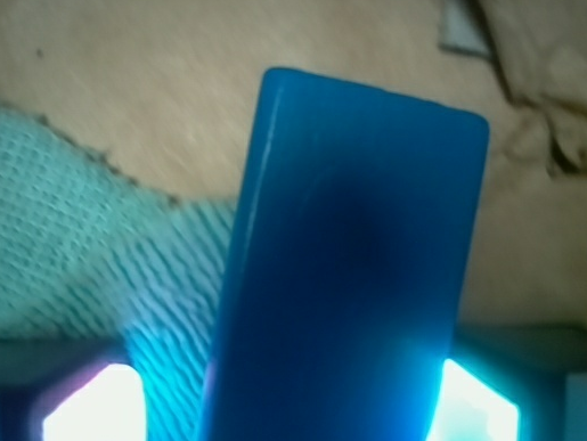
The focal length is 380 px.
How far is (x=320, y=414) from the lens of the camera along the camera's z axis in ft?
0.212

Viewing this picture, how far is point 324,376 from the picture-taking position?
2.54 inches

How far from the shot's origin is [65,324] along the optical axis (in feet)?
0.245

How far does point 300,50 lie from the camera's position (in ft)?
0.249

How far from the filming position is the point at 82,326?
75 mm

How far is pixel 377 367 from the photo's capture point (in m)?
0.065

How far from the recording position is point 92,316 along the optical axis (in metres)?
0.075

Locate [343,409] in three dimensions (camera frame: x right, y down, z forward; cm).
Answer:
(0.9, 3.3, 6.5)

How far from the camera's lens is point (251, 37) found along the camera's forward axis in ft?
0.247

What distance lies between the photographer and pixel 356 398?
0.214 feet
